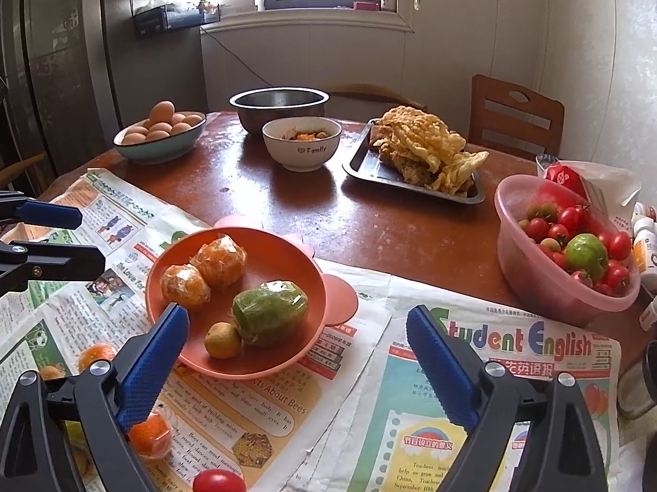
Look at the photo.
the orange plate range from camera	10.1in
the white bowl near x=299, y=156 range from camera	14.8in
the newspaper near x=291, y=411 range from camera	6.4in
estimated width of the white bowl near x=299, y=156	3.9in
distance the white bowl near x=299, y=156 to the newspaper near x=291, y=411	12.0in
